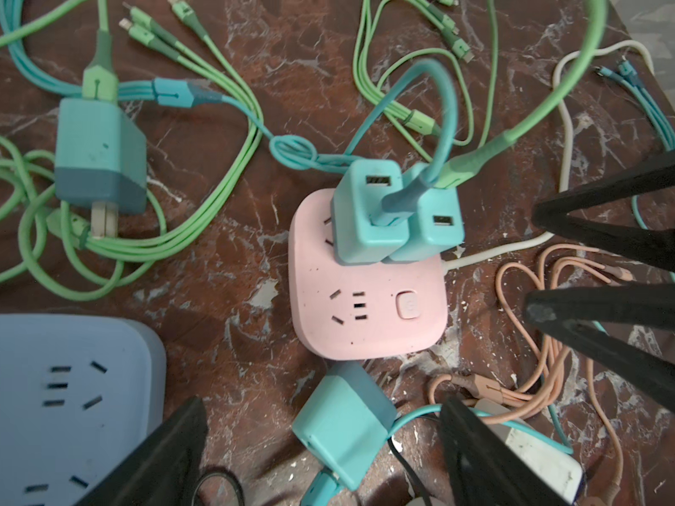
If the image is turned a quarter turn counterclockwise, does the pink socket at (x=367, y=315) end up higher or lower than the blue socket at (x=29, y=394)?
Higher
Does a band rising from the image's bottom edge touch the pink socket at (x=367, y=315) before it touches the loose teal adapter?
No
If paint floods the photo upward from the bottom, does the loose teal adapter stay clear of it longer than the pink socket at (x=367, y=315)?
No
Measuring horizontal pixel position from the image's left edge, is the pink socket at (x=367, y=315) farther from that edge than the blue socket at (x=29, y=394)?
Yes
